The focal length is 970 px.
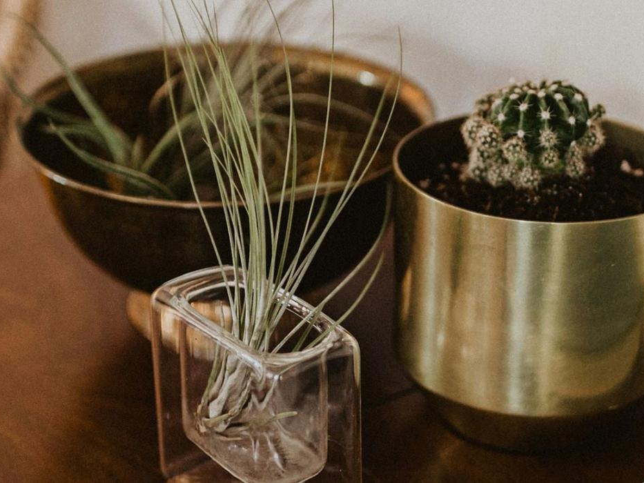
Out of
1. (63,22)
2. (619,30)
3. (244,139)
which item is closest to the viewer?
(244,139)

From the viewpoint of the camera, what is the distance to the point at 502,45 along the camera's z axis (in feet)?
2.43

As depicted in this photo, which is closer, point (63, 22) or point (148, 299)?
point (148, 299)

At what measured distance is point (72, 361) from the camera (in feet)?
2.33

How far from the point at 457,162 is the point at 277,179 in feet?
0.54

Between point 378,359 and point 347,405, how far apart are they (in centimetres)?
19

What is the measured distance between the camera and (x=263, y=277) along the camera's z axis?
52cm

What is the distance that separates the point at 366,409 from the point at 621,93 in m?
0.28

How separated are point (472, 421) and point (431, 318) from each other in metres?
0.07

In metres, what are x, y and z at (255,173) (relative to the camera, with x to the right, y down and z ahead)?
(-0.05, -0.05, 0.72)

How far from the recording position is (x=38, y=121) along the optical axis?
2.59 ft

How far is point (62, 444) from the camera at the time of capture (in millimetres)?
620

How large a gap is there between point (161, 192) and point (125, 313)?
0.40 feet

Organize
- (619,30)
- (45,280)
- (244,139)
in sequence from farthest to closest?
(45,280)
(619,30)
(244,139)

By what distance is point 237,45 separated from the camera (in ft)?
2.78

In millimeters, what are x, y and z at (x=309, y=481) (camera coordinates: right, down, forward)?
(-7, 134, 539)

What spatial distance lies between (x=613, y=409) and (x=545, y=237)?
0.45 ft

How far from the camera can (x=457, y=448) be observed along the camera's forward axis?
0.62 metres

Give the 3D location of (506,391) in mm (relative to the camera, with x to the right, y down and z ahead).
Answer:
(105, 86, 556)

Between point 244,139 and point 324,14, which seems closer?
point 244,139

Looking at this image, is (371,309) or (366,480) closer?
(366,480)

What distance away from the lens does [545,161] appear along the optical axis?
1.78 ft

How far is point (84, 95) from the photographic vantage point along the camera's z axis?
0.72 meters
